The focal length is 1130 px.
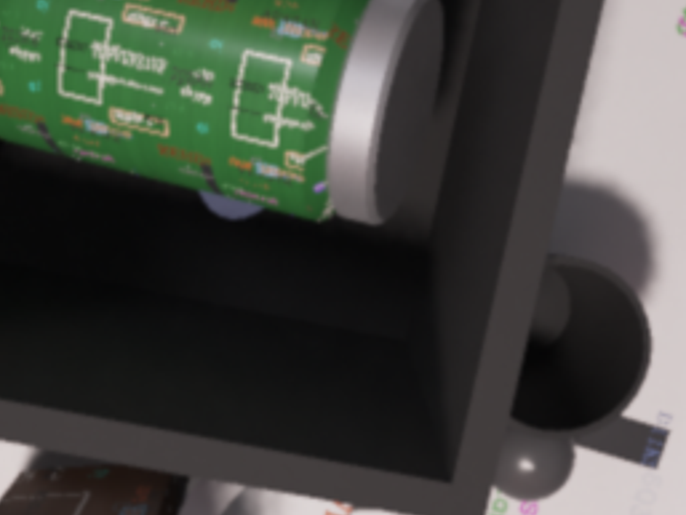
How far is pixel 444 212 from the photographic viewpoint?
437 millimetres

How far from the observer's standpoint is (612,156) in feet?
1.54

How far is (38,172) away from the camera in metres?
0.46

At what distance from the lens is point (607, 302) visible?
428mm
